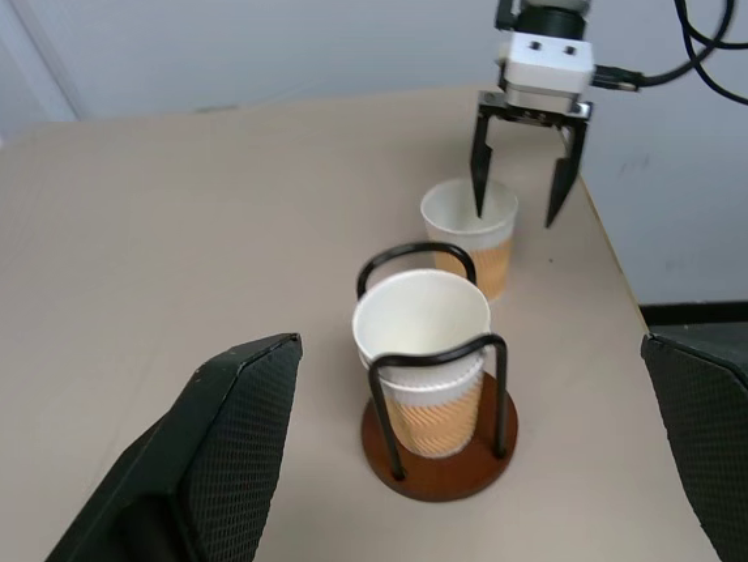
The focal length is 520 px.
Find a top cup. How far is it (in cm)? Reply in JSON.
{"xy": [448, 205], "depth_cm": 39.8}
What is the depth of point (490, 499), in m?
0.308
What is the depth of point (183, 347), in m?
0.416
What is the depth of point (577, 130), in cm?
34.0
